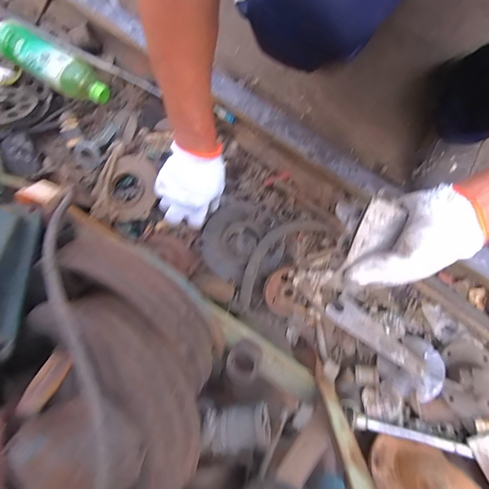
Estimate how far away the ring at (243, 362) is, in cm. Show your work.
Opposite edges: (243, 338), (243, 386)
Real size ≈ 5.7 cm
Apparent size = 386 − 338 = 48 px
Focal length ≈ 320 px
Distance from the camera = focal length × real size ÷ apparent size = 320 × 5.7 ÷ 48 = 38.0 cm
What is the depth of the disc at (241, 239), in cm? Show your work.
Opposite edges: (238, 200), (238, 286)
Real size ≈ 15.3 cm
Apparent size = 286 − 200 = 86 px
Distance from the camera = focal length × real size ÷ apparent size = 320 × 15.3 ÷ 86 = 56.9 cm
